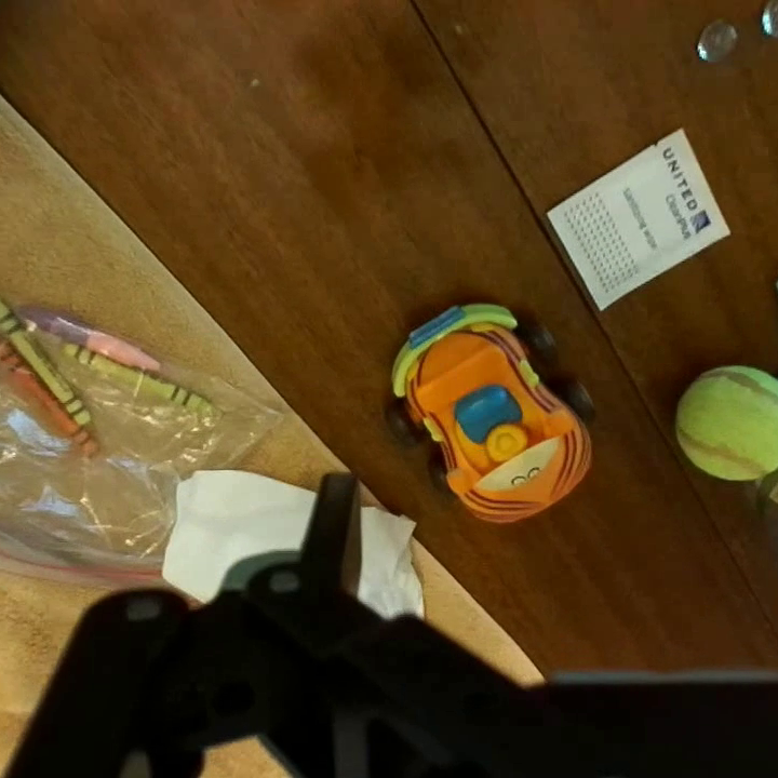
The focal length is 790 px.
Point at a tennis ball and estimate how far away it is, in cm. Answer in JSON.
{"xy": [736, 421], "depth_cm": 41.6}
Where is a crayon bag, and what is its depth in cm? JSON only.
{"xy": [56, 487], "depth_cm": 41.5}
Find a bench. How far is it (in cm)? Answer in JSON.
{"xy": [217, 142], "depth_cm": 38.9}
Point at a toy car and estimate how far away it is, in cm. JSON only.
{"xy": [498, 426], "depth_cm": 40.7}
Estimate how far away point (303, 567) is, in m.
0.121
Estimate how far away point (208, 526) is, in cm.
42.4
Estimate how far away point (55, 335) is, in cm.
40.6
